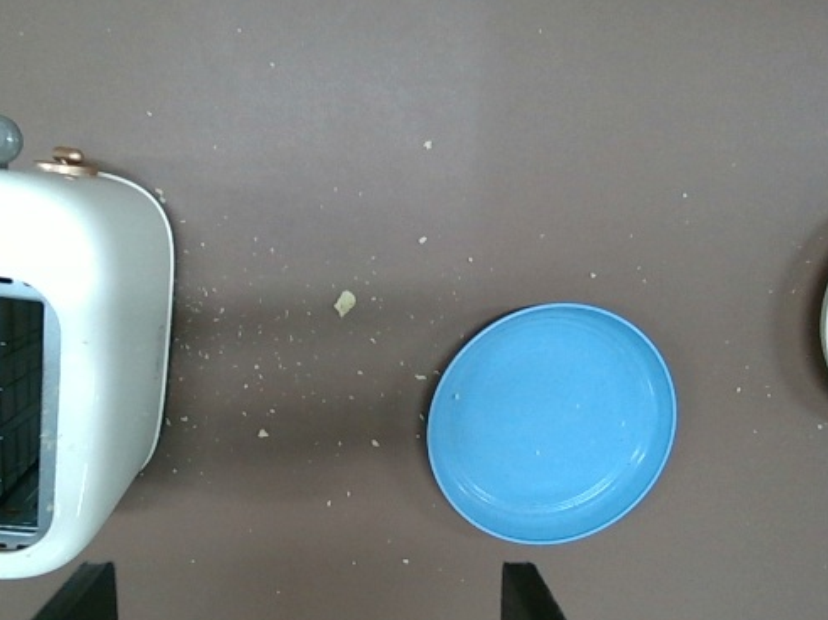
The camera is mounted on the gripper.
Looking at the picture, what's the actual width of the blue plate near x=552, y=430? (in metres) about 0.200 m
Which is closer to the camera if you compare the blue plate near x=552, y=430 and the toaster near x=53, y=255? the toaster
